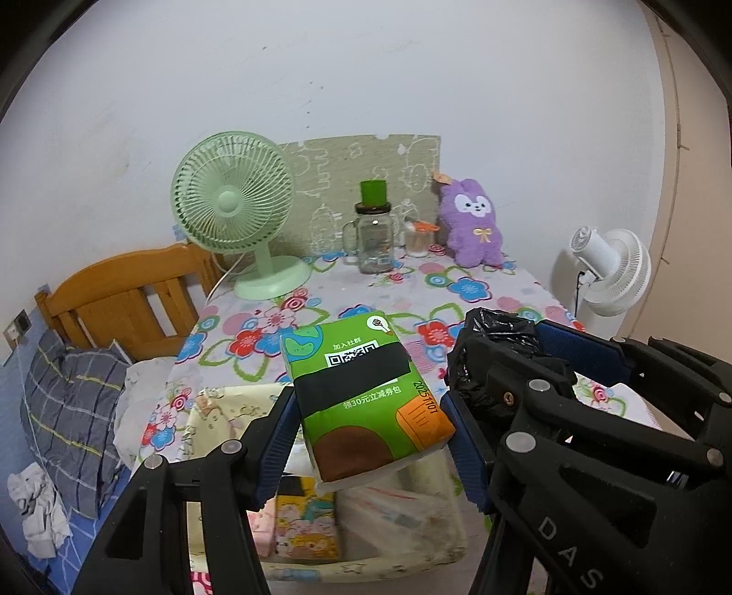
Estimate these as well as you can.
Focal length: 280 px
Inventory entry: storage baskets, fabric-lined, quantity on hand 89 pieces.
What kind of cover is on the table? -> The table has a light cloth with a colorful flower pattern on it.
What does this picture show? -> A black gripper holds a green pack with a black band over a basket, in front of a flower-patterned table in a bedroom.
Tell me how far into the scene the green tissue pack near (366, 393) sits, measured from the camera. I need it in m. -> roughly 0.104 metres
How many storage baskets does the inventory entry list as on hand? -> 89 pieces
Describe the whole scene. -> A black gripper is holding a green pack with a QR code above a fabric-lined basket of packaged items. Behind it, a table with a floral cover holds a pale green fan, a glass jar with a green lid and a purple plush toy. A bed with a wooden headboard is on the left, and a white fan is on the right.
